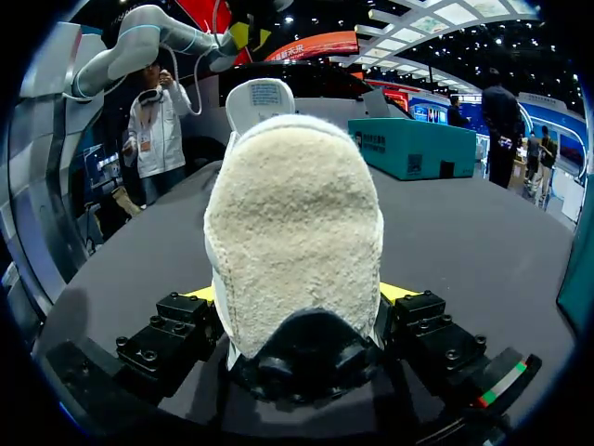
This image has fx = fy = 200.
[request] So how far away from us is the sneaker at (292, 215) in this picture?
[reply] Approximately 5.7 centimeters.
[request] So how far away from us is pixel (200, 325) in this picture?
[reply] Approximately 6.8 centimeters.
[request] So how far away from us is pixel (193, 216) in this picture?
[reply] Approximately 30.8 centimeters.
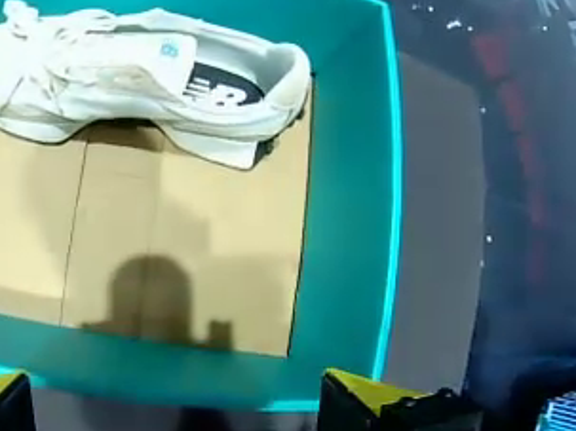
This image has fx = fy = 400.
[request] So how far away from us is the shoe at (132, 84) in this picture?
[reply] Approximately 22.9 centimeters.
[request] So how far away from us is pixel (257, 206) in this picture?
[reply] Approximately 36.9 centimeters.
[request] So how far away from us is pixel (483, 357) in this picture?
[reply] Approximately 129.8 centimeters.
